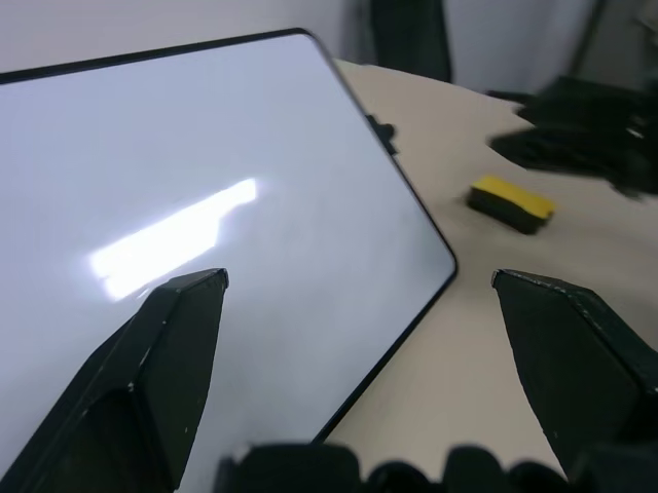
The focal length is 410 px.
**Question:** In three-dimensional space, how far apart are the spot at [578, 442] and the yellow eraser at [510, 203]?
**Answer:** about 11.9 in

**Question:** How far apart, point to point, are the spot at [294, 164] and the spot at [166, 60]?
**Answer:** about 3.2 in

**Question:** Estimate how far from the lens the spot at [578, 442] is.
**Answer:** about 2.8 in

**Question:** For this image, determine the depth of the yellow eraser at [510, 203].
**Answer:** about 13.6 in

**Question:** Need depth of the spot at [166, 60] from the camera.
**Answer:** about 7.9 in

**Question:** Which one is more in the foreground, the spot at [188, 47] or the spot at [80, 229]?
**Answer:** the spot at [80, 229]

